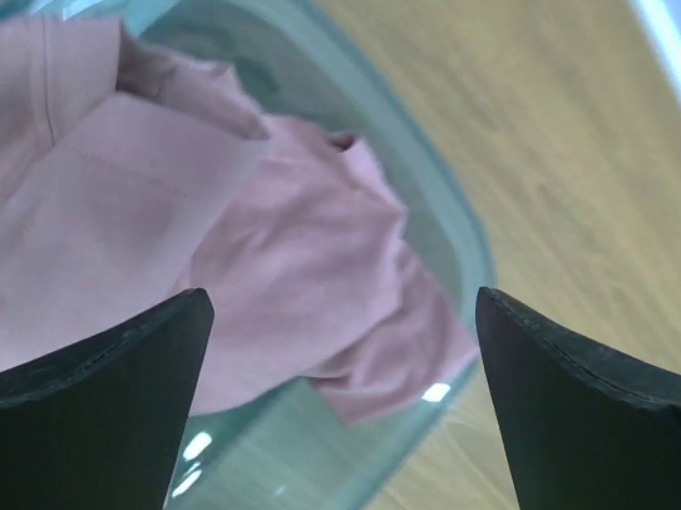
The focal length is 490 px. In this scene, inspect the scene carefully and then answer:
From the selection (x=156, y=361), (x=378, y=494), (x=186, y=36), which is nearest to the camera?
(x=156, y=361)

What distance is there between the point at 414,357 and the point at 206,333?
133mm

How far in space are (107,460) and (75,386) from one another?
0.019 metres

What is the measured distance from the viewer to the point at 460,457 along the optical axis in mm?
357

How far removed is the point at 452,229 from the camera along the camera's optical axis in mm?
320

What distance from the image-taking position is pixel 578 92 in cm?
33.2

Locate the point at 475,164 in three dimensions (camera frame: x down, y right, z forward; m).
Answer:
(-0.059, 0.089, 0.316)

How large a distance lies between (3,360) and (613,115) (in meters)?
0.386

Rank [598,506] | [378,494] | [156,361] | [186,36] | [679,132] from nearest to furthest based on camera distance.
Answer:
[598,506] < [156,361] < [186,36] < [378,494] < [679,132]

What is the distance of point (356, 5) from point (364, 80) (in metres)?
0.041

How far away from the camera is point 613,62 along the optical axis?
0.337m

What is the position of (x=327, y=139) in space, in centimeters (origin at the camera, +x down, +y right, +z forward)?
(-6.1, -0.6, 26.0)

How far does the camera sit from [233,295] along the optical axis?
23.8 centimetres

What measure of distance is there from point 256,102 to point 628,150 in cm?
27.7

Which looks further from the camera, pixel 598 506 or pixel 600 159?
pixel 600 159

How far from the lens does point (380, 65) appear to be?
28.4cm

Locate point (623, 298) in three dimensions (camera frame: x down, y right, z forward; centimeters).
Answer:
(3.5, 22.6, 38.1)

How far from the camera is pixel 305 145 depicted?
255 mm

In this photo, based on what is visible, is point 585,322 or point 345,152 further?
point 585,322

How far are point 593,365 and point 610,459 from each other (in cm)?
1.8

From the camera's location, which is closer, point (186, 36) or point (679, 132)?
point (186, 36)

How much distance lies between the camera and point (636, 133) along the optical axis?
35.5 centimetres

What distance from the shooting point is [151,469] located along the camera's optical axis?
0.363ft
